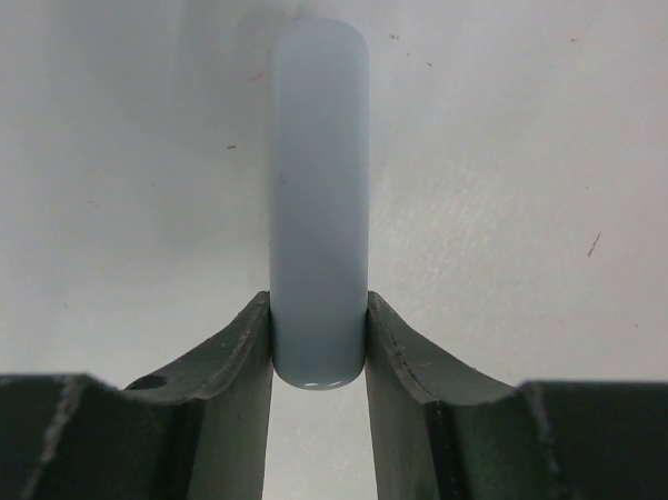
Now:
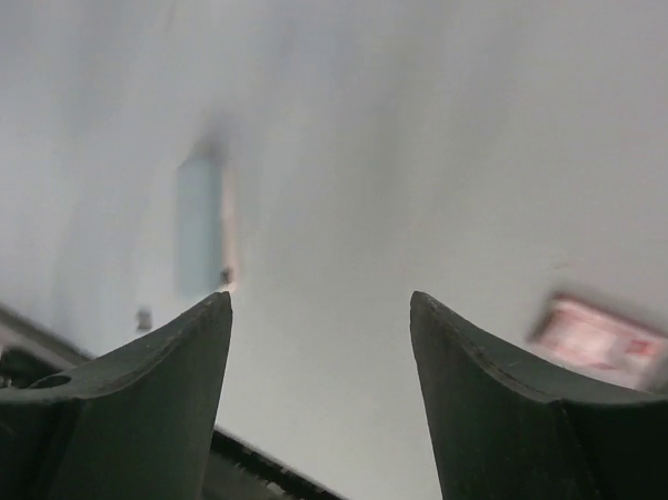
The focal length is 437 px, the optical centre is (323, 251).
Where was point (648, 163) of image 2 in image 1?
out of view
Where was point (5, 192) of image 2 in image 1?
out of view
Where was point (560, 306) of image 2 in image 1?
out of view
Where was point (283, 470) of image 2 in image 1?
out of view
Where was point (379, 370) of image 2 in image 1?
hidden
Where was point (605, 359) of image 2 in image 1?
out of view
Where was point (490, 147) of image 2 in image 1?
out of view
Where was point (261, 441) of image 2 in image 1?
out of view
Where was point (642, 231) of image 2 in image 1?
out of view
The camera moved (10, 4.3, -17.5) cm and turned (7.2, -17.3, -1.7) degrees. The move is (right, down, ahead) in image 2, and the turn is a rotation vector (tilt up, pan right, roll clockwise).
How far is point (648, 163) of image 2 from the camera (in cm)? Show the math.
Same point in image 1: out of view, so can't triangulate
Depth ≈ 26.2 cm
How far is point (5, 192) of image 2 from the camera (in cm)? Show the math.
Same point in image 1: out of view, so can't triangulate
Depth ≈ 41.8 cm
